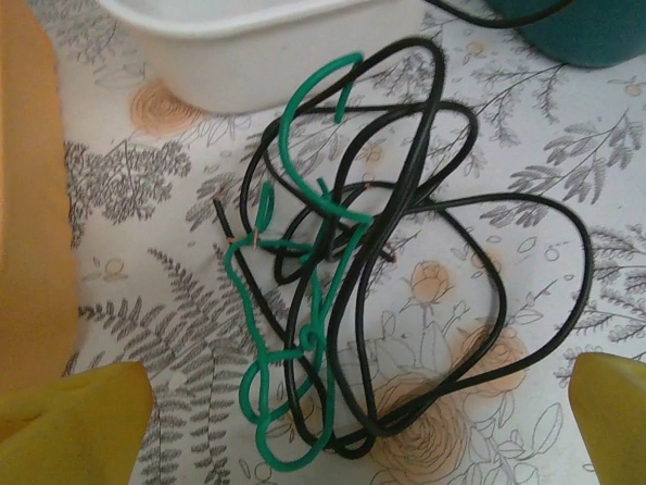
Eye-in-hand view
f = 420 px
What do the fingertips have to move, sideways, up/down and forward/back, to reach the white tray near [217, 28]?
a. right by 5 cm / down by 7 cm / forward by 10 cm
b. left by 5 cm / up by 7 cm / forward by 10 cm
c. left by 5 cm / down by 7 cm / forward by 10 cm
d. right by 5 cm / up by 7 cm / forward by 10 cm
b
